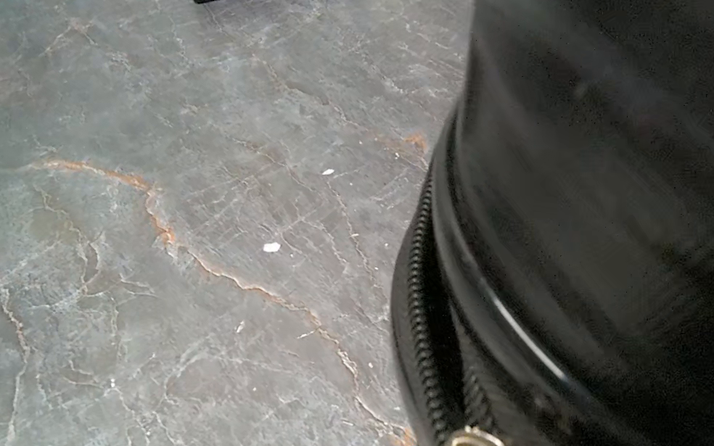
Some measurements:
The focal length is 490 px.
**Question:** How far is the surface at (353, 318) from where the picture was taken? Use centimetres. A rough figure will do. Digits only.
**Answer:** 23

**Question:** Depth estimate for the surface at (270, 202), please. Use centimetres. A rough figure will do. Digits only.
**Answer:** 29

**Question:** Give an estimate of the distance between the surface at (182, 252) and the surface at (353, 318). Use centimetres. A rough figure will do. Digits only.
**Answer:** 10

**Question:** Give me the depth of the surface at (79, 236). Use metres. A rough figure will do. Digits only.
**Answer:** 0.28

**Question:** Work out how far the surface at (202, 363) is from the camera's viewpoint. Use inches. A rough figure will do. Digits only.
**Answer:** 9

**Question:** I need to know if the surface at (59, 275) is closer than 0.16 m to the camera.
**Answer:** no

